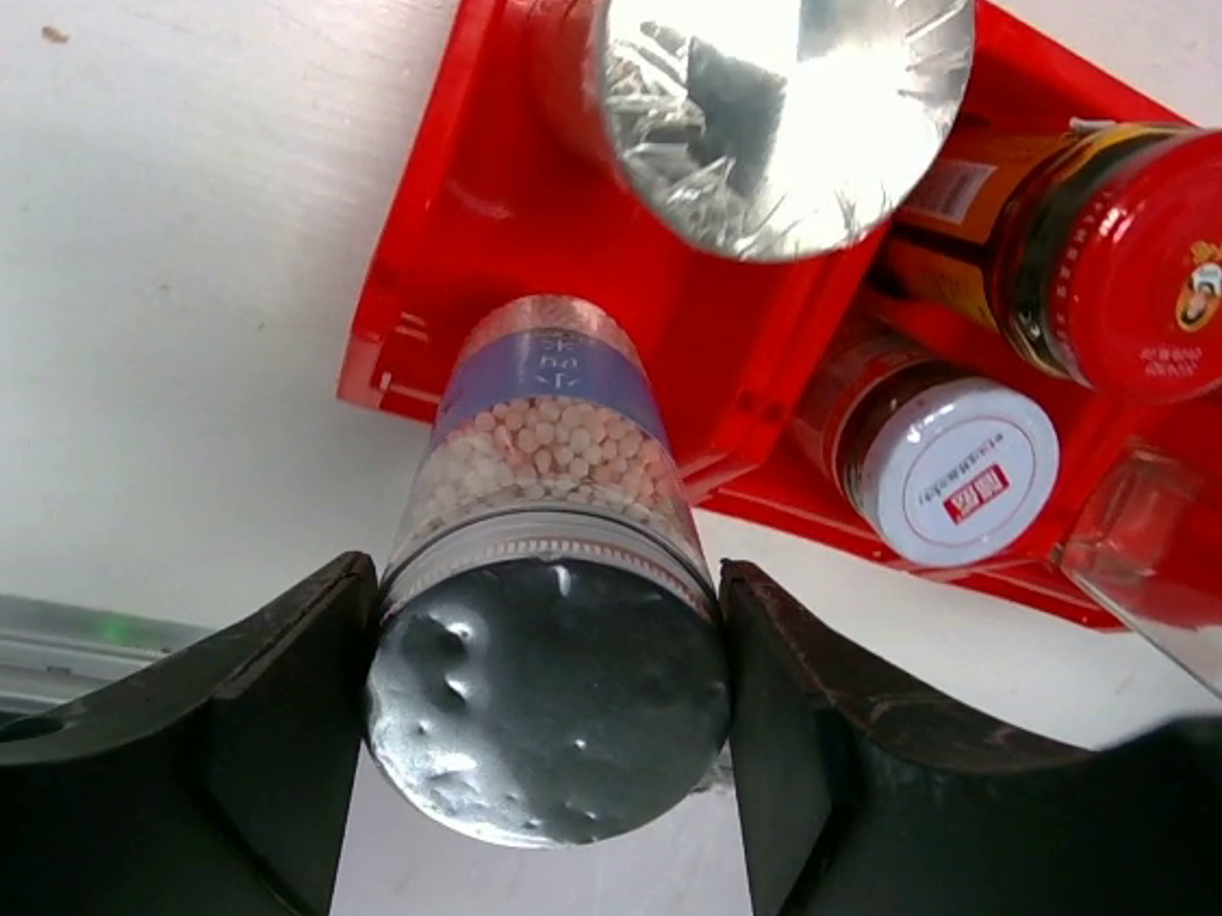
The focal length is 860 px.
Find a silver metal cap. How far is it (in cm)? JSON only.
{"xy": [550, 702], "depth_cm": 12.2}
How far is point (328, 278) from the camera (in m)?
0.299
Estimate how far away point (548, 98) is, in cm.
26.6
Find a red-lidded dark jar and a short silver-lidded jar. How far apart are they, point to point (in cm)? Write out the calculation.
Red-lidded dark jar: at (1173, 257), depth ≈ 19.4 cm
Short silver-lidded jar: at (956, 472), depth ≈ 25.9 cm
Difference across the image ≈ 5.4 cm
Depth difference = 25.9 - 19.4 = 6.5 cm
Total distance = √(difference across the image² + depth difference²) = √(5.4² + 6.5²) = 8.5 cm
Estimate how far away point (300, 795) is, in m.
0.106
